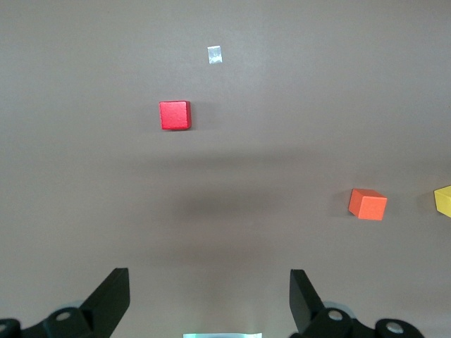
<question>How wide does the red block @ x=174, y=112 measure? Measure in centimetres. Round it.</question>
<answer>5 centimetres.</answer>
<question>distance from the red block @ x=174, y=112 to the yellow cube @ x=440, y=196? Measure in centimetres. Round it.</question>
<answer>57 centimetres.</answer>
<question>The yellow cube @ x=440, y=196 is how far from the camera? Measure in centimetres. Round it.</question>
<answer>57 centimetres.</answer>
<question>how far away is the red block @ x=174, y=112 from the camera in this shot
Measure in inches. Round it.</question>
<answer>19 inches.</answer>
